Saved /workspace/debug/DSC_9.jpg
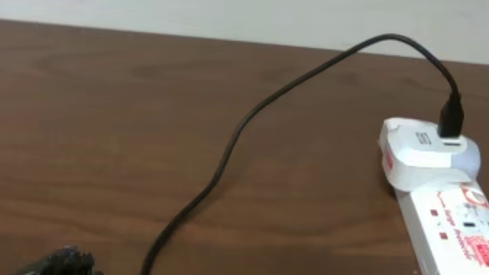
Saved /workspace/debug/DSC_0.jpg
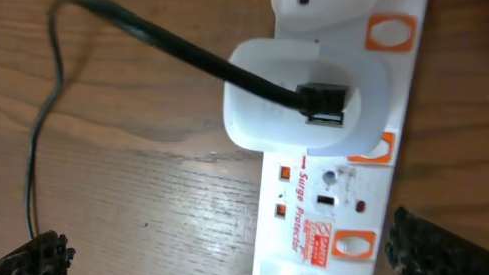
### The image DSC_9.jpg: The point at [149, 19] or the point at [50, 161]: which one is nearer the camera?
point at [50, 161]

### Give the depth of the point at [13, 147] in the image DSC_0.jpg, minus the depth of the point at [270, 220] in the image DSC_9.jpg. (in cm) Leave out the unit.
-8.0

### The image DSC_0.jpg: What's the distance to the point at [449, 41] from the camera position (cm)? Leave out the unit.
16.9

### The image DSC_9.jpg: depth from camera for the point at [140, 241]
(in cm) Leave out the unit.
32.6

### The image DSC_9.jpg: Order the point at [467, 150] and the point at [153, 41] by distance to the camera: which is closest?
point at [467, 150]

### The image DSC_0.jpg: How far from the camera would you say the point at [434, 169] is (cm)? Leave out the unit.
18.4

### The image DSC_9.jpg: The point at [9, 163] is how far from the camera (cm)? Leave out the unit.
39.1

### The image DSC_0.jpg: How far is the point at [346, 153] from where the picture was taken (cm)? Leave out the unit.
14.1

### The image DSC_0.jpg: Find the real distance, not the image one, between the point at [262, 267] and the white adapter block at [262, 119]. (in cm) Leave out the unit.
10.2

